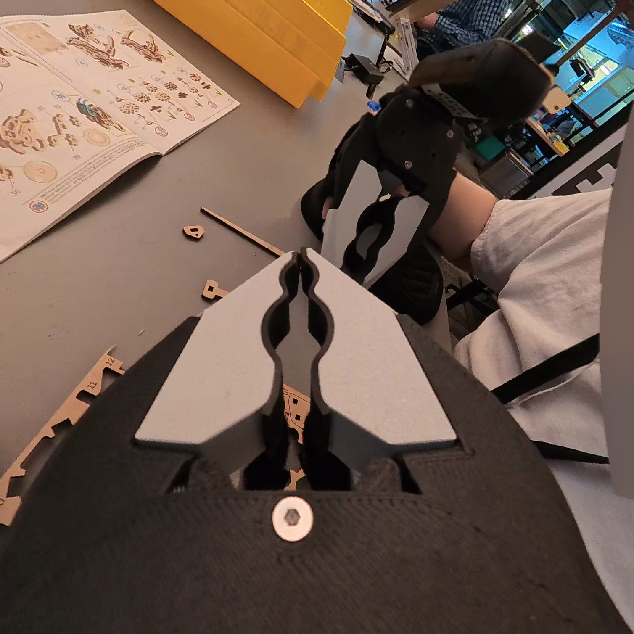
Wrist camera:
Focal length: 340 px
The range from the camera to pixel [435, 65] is 21.2 centimeters.
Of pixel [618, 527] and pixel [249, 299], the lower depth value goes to pixel [249, 299].
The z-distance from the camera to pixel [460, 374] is 8.1 centimeters.
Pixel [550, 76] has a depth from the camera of 16.8 centimeters.
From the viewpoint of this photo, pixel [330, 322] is 9.5 centimeters away.
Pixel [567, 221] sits 34.3 centimeters from the camera.
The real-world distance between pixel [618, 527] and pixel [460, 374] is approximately 23.1 centimeters.
